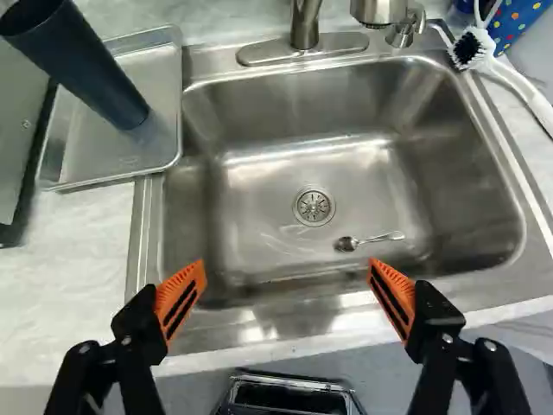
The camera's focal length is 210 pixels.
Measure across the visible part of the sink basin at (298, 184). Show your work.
True size: about 60.1 cm
Endpoints: (135, 207), (504, 156)
Size in pixels = sqrt((504 - 135)^2 + (207 - 156)^2) = 373 px
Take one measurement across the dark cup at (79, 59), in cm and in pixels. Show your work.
True size: about 7.8 cm
Endpoints: (60, 83), (98, 37)
Size in pixels = sqrt((98 - 60)^2 + (83 - 37)^2) = 60 px
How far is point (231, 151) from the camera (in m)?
0.545
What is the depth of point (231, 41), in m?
0.423
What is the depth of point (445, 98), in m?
0.398
